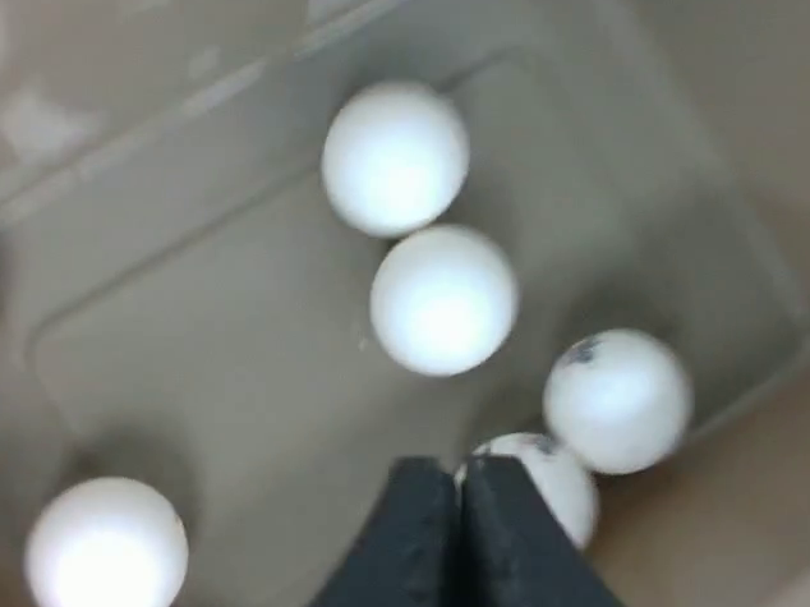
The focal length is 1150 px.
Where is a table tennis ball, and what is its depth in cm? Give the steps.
Pixel: (397, 138)
Edge pixels: (395, 82), (395, 235)
Size in pixels = 235 - 82 = 153 px
Actual size ≈ 4.3 cm
Depth = focal length * actual size / size in pixels = 1150 * 4.3 / 153 = 32.3 cm
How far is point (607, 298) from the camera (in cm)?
35.5
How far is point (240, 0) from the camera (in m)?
0.294
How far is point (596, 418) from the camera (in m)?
0.316
